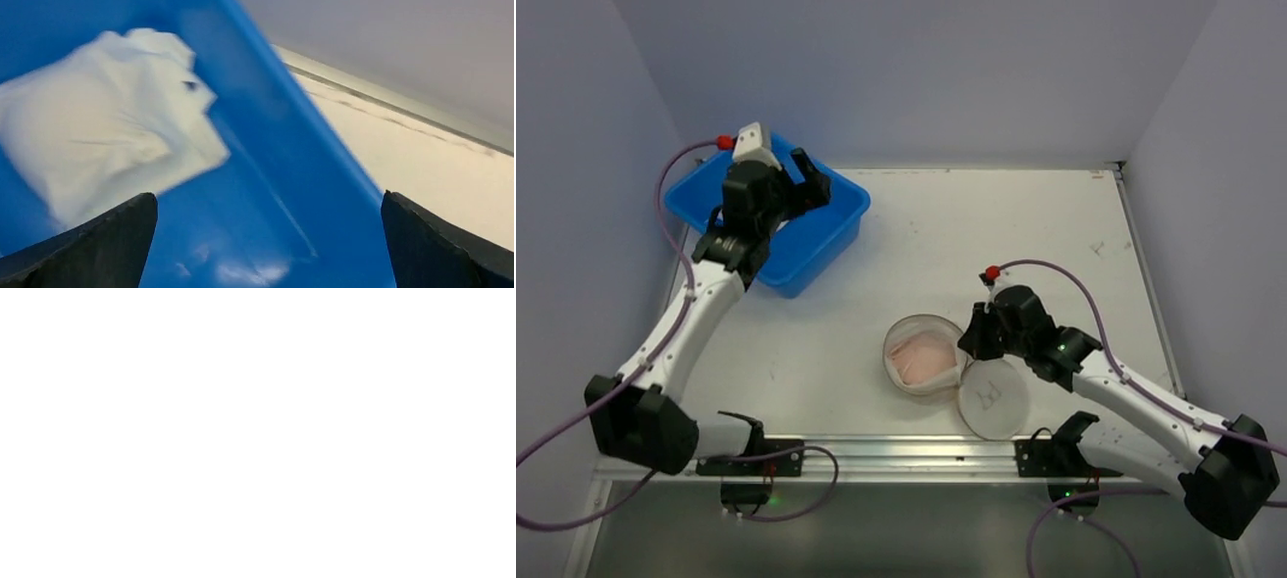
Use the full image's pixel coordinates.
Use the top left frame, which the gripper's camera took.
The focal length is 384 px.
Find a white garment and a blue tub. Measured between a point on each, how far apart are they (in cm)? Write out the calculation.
White garment: pixel (104, 125), depth ≈ 33.2 cm
Blue tub: pixel (304, 145), depth ≈ 34.8 cm
Difference across the image ≈ 17.6 cm
Depth difference = 34.8 − 33.2 = 1.6 cm
Straight-line distance = √(difference across the image² + depth difference²) = √(17.6² + 1.6²) = 17.7 cm
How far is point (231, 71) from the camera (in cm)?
37.4
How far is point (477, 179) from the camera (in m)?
0.52
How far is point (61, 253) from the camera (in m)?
0.09
